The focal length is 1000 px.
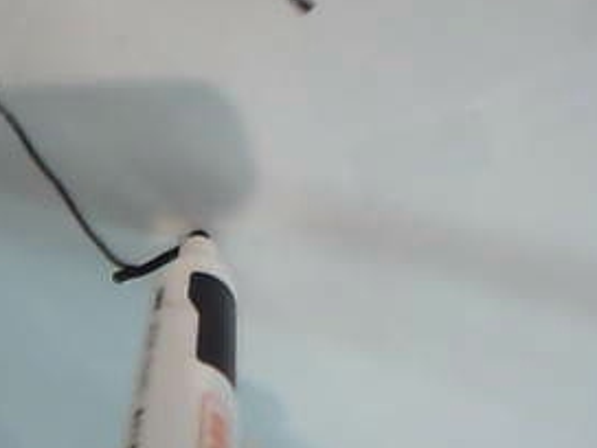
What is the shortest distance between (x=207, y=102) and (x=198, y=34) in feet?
0.042

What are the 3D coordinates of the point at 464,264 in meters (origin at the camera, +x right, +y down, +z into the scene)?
(0.026, 0.006, 0.160)

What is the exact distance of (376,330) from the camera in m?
0.177

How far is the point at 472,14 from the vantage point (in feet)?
0.454

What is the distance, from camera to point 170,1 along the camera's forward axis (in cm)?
16.9

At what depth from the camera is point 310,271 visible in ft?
0.589

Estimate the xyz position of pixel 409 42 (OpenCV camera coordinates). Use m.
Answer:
(0.016, -0.027, 0.146)

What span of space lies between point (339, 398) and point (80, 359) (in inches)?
2.93

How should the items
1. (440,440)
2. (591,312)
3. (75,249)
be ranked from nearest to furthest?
(591,312) < (440,440) < (75,249)

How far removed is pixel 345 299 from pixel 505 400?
0.031 meters

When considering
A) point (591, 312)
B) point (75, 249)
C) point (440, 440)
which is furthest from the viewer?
point (75, 249)

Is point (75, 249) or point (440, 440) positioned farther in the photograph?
point (75, 249)

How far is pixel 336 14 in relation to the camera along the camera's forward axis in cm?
15.1

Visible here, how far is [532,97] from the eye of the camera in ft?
0.457

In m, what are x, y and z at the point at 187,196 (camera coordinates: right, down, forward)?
(-0.021, -0.005, 0.189)

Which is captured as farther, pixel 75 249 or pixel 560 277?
pixel 75 249

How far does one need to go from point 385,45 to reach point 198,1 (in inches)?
1.41

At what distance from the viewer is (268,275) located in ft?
0.612

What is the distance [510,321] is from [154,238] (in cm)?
7.5

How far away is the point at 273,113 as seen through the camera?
0.549ft

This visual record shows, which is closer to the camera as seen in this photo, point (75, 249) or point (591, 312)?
point (591, 312)

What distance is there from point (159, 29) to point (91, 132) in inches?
1.31

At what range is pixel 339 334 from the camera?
0.601ft
